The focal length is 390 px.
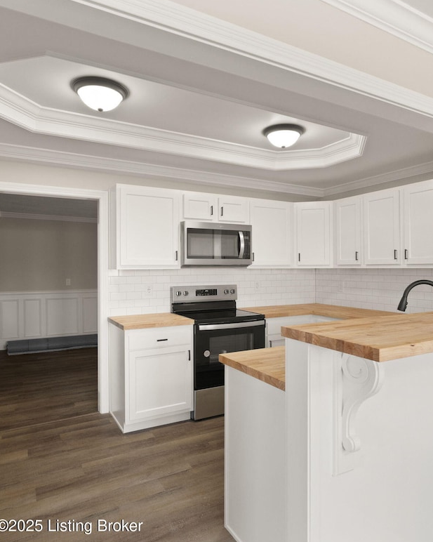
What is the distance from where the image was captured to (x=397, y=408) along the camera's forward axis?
155 centimetres

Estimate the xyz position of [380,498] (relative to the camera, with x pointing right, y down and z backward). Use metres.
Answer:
(0.64, 0.89, -1.52)

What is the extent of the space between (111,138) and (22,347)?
4753 millimetres

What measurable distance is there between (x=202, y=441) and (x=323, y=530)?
6.25 ft

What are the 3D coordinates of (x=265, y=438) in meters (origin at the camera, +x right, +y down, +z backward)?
(0.21, 0.73, -1.70)

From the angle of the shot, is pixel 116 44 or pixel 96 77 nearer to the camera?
pixel 116 44

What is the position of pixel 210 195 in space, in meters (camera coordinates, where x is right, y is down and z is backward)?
(-0.06, -0.77, -3.95)

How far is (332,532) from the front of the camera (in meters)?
1.37

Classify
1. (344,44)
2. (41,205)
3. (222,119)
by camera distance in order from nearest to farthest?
(344,44) < (222,119) < (41,205)

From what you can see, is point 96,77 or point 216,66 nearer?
point 216,66

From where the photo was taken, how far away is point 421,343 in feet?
3.54

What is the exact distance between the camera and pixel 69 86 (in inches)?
96.8

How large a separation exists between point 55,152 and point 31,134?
41 cm

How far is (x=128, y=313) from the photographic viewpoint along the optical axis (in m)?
3.86

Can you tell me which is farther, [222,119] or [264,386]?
[222,119]

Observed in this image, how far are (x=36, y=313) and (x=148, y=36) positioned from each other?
21.6 ft

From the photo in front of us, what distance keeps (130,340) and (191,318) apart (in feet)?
2.03

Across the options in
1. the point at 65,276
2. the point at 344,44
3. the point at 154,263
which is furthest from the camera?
the point at 65,276

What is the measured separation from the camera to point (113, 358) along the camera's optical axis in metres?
3.70

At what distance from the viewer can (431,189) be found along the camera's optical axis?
11.0 ft

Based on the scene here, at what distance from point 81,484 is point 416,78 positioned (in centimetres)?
302

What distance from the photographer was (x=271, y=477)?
1650mm

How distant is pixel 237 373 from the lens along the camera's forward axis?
1.90 m
